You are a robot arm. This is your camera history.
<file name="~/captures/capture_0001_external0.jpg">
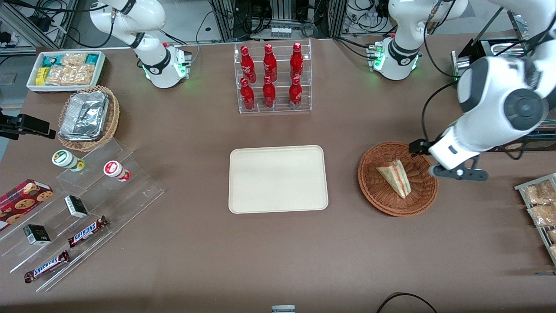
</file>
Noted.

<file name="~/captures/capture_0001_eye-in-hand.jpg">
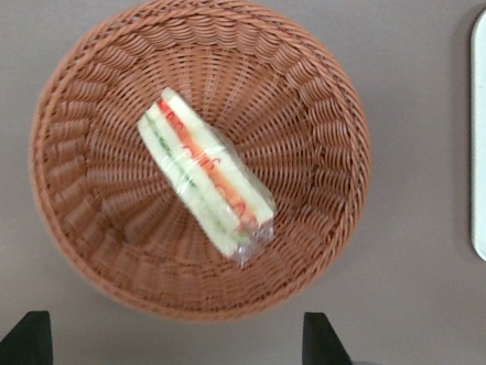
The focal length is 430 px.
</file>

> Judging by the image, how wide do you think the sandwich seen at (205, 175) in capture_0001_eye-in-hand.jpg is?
About 5.5 cm
